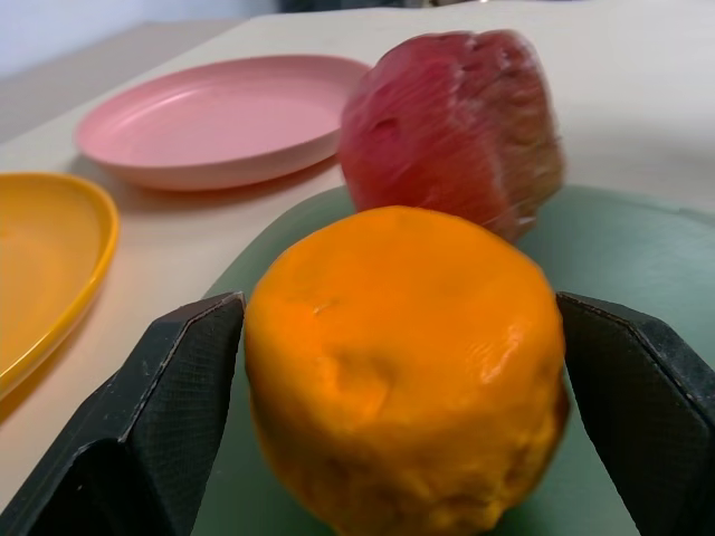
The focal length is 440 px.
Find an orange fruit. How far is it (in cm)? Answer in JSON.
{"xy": [409, 369], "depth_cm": 6.6}
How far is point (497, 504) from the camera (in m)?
0.072
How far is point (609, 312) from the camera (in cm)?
7.9
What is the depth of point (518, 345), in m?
0.069
